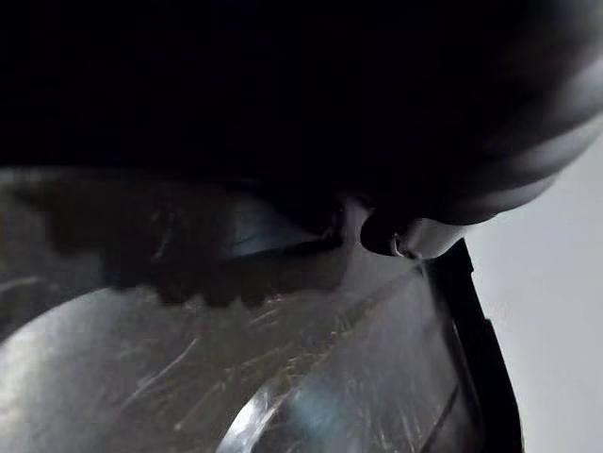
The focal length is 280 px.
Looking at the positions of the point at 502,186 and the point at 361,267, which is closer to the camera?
the point at 502,186

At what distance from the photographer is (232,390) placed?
8.9cm

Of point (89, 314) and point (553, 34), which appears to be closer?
point (553, 34)

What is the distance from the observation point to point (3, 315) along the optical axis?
0.07 m

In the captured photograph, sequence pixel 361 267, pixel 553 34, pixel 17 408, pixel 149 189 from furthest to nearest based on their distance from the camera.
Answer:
pixel 361 267
pixel 149 189
pixel 17 408
pixel 553 34

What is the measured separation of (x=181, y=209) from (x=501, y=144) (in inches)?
3.49

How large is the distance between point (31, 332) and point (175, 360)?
0.04m

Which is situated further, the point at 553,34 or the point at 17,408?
the point at 17,408

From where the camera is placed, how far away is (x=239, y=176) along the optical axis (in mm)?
101

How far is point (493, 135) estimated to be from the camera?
0.06m

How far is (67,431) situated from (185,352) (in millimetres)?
31

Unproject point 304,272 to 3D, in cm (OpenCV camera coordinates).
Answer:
(-0.1, 1.3, 10.5)

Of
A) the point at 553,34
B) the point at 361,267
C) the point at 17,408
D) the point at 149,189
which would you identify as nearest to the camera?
the point at 553,34

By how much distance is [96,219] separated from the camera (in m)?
0.08

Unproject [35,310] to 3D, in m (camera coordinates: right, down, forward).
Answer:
(-0.067, 0.018, 0.070)

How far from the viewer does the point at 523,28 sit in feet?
0.14

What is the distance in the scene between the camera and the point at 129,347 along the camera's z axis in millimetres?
80

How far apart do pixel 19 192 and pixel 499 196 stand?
12.2cm

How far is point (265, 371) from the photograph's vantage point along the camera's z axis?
91 millimetres

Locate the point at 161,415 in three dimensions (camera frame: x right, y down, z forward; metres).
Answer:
(-0.041, 0.050, 0.080)

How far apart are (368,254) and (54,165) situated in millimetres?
115

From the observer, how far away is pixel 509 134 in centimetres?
5.8

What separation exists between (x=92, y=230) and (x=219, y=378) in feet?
0.19
